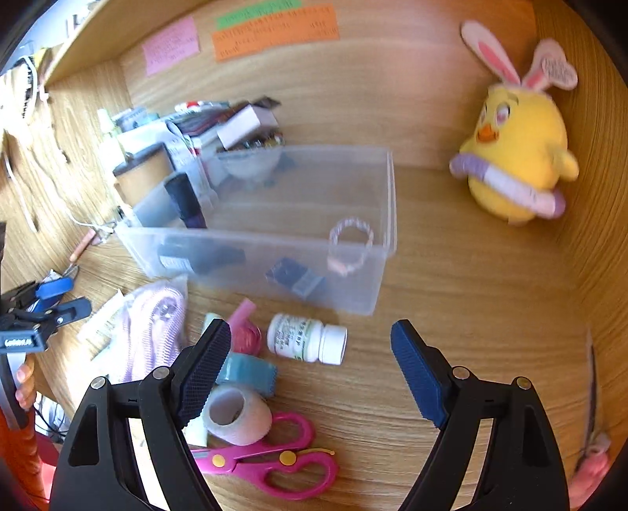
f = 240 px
Edge to edge, the white pill bottle at (295, 337) spans 27 mm.
Measured along its longest side, the white pill bottle at (295, 337) is about 51 mm.
Measured point to point, the white pill bottle at (295, 337) and the white gauze tape roll at (236, 416) are 62 mm apart.
Relative to the camera, the white gauze tape roll at (236, 416) sits at a depth of 115 mm.
